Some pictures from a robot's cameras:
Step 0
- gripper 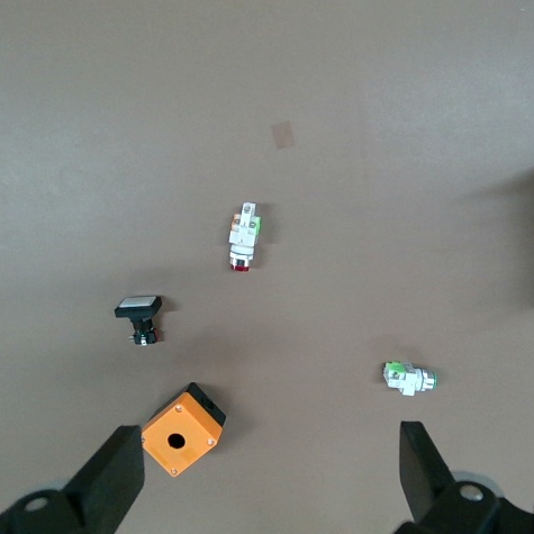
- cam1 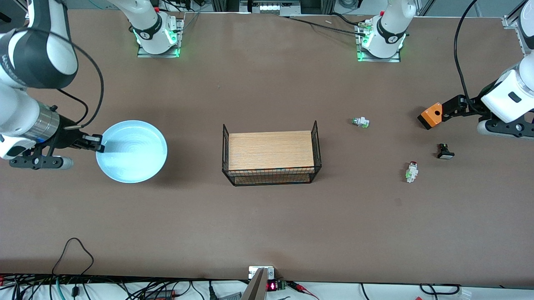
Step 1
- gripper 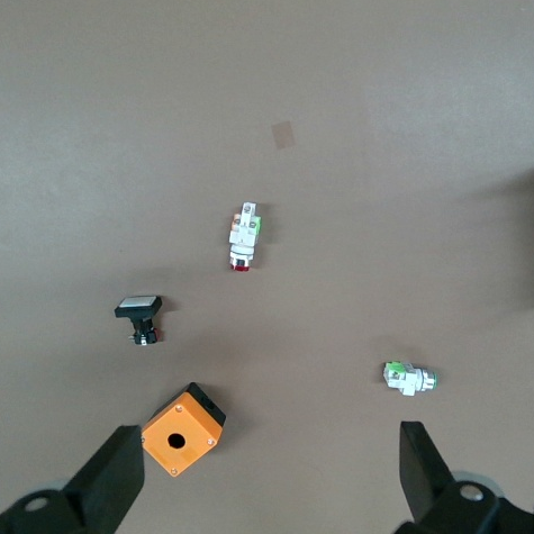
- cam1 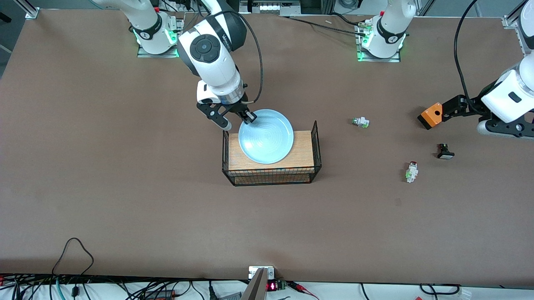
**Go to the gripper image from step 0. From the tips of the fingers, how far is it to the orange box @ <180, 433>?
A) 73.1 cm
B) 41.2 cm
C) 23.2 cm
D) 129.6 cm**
B) 41.2 cm

